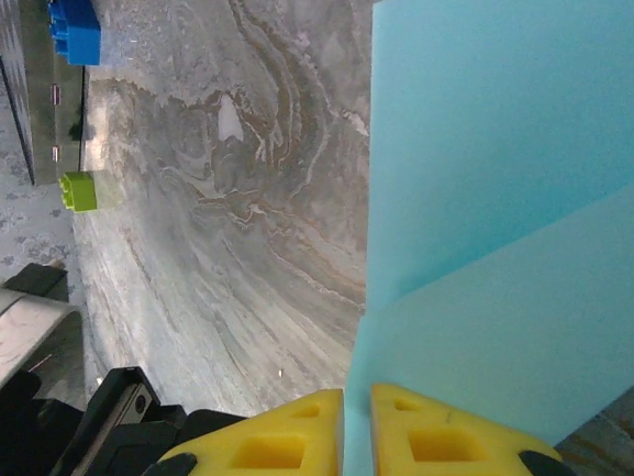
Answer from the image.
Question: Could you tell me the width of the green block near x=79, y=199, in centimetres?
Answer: 3.1 cm

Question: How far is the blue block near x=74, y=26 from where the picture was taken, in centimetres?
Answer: 28.2 cm

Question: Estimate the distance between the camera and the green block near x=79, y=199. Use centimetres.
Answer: 40.6 cm

